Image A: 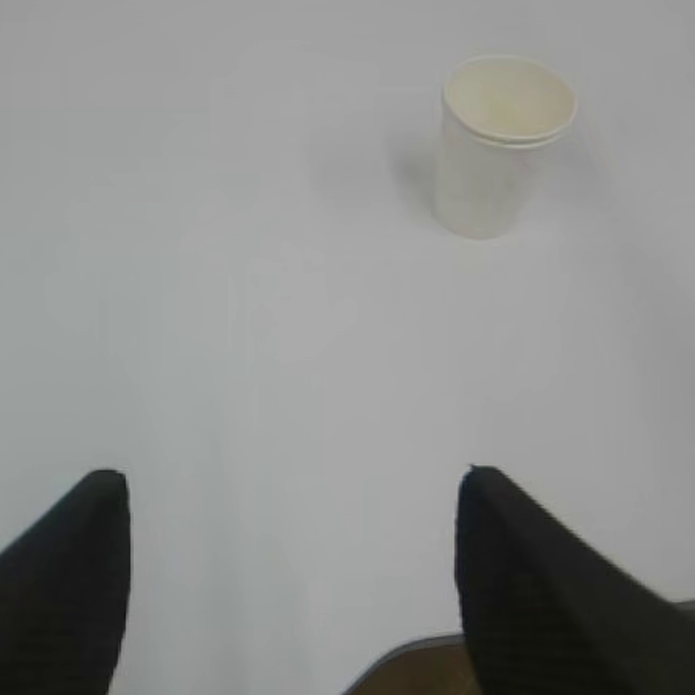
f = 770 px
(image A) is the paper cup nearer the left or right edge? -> right
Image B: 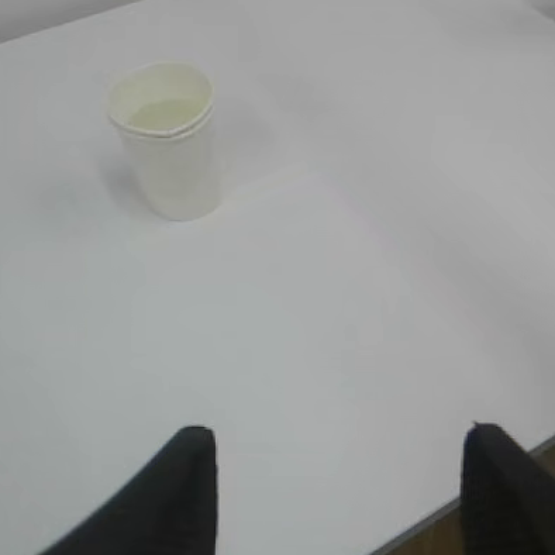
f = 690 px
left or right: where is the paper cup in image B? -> left
